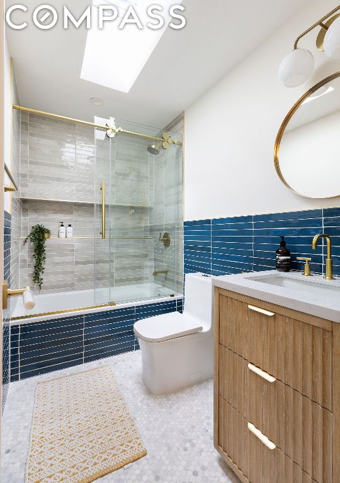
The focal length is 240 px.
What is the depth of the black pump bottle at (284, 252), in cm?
143.5
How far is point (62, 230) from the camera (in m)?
2.873
